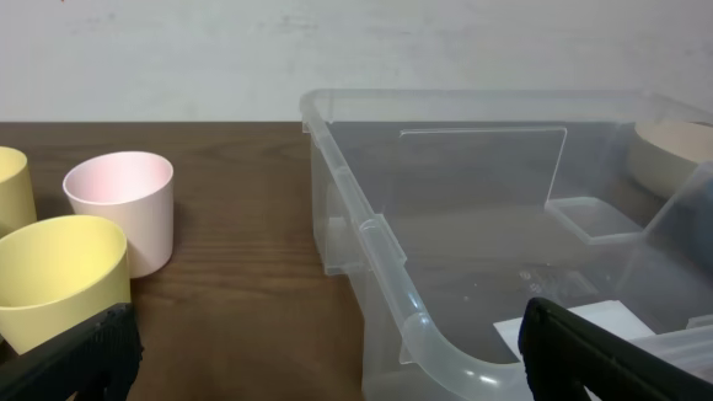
After mirroring the image left-to-right, is the pink cup located at 118,185 on the left or right side? -> right
Would turning the camera right swing it away from or toward the yellow cup located at 47,277? -> away from
After a quarter turn clockwise of the image, which of the yellow cup located at 47,277 or the pink cup located at 118,185 lies closer to the left edge? -> the yellow cup
To centre the yellow cup located at 47,277 in the photo, should the yellow cup located at 47,277 be slid left or right, as seen from the camera? -> right
